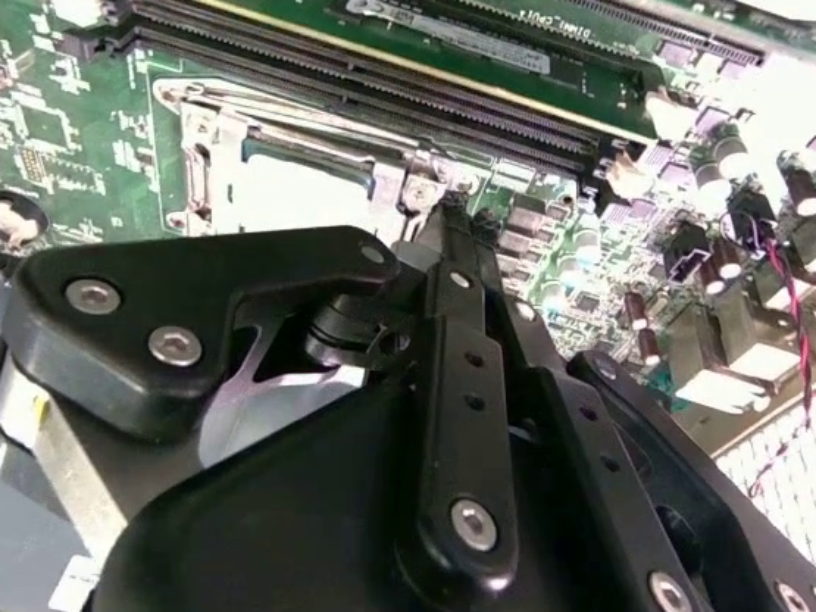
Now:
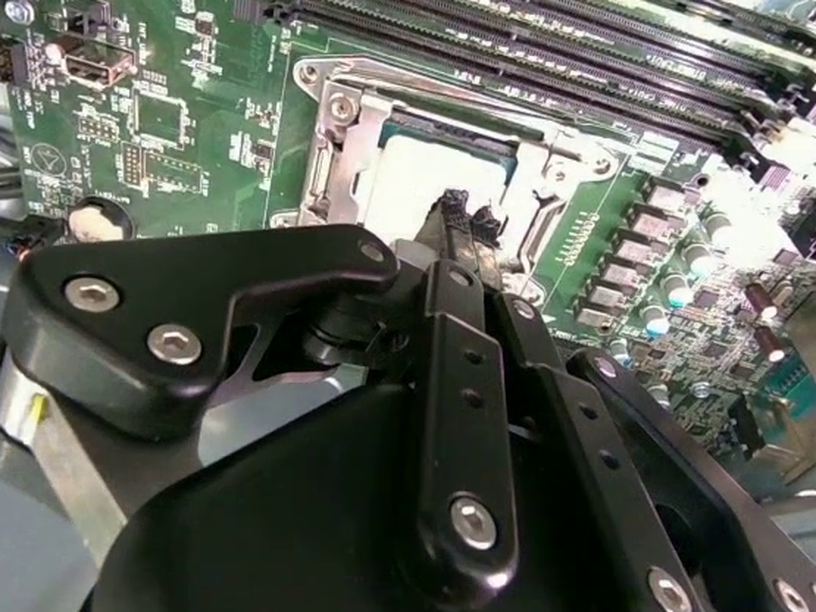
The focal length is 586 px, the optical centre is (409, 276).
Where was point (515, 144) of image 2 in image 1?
[371, 164]
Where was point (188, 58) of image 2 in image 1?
[55, 73]
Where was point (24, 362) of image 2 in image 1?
on the gripper
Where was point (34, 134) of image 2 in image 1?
out of view
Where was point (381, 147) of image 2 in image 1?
[245, 162]
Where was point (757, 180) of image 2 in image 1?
[599, 216]
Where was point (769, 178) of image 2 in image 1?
[610, 215]
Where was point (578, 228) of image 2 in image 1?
hidden
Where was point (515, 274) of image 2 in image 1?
hidden
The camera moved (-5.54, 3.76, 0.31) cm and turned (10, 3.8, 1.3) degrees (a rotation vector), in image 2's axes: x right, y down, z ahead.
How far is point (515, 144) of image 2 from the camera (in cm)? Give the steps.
Same point in image 1: (371, 164)
Lens distortion: small
Without the rotation = (371, 164) rotated by (-10, -3.8, -1.3) degrees = (331, 269)
Shift in x = 331 - 515 = -184 px
Pixels from centre = 331 - 409 = -78 px
Depth = (focal length * move right - pixels from centre * move ahead) / shift = (586 * (-5.54) - (-78) * 0.31) / (-184) = (-3246.44 - (-24.18)) / (-184) = -3222.26 / (-184) = 17.5 cm
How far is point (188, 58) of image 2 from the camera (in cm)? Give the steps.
Same point in image 1: (55, 73)
Lens distortion: small
Without the rotation = (55, 73) rotated by (-10, -3.8, -1.3) degrees = (13, 184)
Shift in x = 13 - 188 = -175 px
Pixels from centre = 13 - 409 = -396 px
Depth = (focal length * move right - pixels from centre * move ahead) / shift = (586 * (-5.54) - (-396) * 0.31) / (-175) = (-3246.44 - (-122.76)) / (-175) = -3123.68 / (-175) = 17.8 cm
